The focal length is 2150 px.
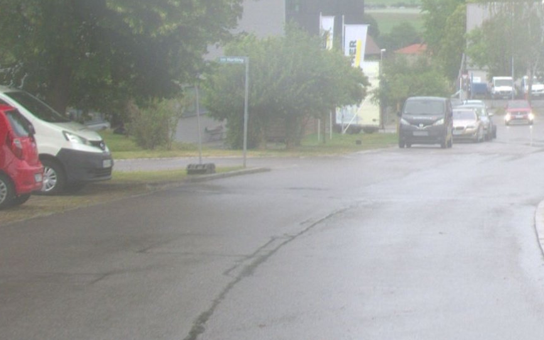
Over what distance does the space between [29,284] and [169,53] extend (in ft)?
65.9

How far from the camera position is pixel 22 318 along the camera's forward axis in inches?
623

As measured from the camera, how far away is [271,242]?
25.0 metres

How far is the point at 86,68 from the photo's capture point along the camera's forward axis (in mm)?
38556

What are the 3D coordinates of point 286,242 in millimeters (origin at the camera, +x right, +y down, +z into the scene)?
(163, 834, 25176)

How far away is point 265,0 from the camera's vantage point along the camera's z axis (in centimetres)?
3894

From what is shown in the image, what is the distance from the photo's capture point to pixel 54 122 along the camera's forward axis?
3537 centimetres

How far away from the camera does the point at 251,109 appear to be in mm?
66336

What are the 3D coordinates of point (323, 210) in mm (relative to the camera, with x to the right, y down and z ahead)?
(791, 615, 32751)

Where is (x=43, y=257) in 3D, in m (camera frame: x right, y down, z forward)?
(-2.31, 0.89, 22.04)

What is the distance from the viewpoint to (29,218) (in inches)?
1166

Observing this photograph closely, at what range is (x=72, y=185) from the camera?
1393 inches

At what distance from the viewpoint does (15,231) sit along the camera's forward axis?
26.0 m
